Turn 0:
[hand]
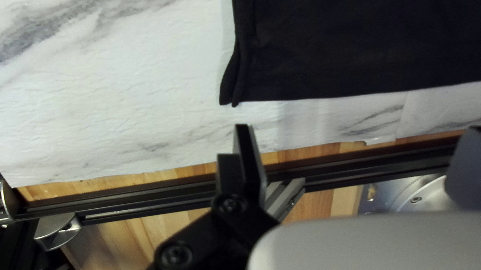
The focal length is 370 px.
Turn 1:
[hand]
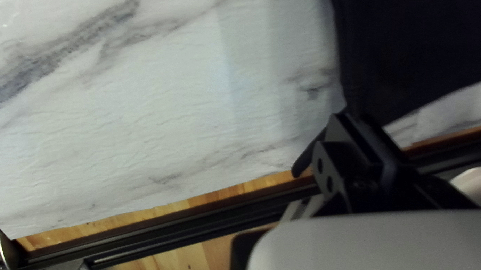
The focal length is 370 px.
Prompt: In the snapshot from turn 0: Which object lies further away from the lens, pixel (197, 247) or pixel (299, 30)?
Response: Pixel (299, 30) is more distant.

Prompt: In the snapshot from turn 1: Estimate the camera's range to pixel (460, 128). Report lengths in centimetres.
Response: Close to 30.0 centimeters.

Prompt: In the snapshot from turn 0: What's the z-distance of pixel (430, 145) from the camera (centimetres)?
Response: Depth: 31.8 centimeters.

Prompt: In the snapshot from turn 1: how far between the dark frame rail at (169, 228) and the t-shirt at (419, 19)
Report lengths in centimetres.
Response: The distance is about 21.8 centimeters.

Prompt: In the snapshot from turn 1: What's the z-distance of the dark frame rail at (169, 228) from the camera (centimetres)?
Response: I'd estimate 28.2 centimeters.

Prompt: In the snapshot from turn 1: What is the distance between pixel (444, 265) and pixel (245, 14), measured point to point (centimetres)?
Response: Roughly 15.2 centimeters in a straight line.

